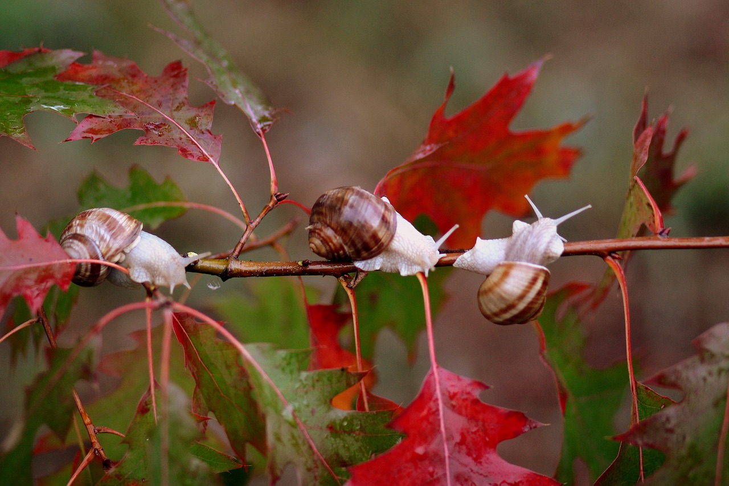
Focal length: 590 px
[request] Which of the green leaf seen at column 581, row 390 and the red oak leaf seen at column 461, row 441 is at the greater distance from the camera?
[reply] the green leaf
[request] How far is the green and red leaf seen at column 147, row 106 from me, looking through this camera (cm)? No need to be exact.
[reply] 24cm
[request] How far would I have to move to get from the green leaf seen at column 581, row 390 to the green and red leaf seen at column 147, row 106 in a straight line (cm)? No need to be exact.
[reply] 24cm
